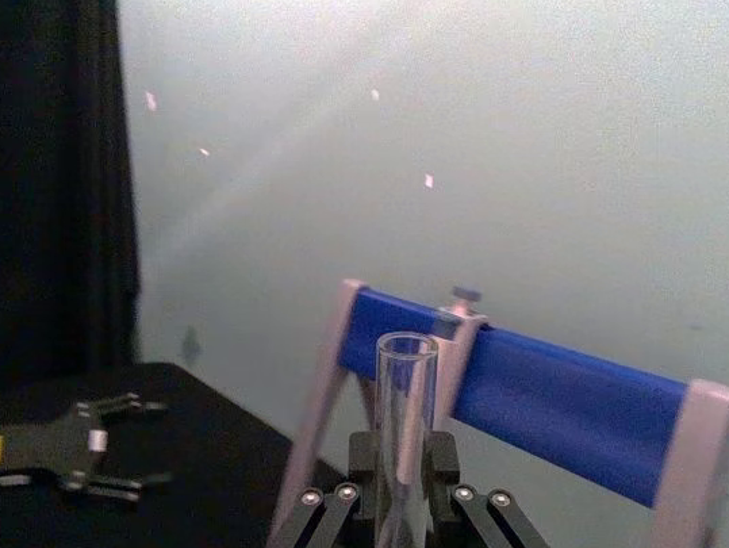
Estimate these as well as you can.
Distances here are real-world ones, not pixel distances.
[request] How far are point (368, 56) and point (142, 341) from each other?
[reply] 75.0 centimeters.
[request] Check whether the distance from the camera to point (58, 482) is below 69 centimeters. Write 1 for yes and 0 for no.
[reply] 1
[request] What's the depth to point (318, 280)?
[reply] 65.7 centimeters.
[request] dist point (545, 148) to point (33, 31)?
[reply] 87.5 centimeters.
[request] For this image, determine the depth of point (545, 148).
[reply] 43.1 centimeters.
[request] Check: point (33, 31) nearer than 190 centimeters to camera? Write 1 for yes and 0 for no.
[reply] 1
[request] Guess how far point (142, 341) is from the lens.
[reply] 104.9 centimeters.
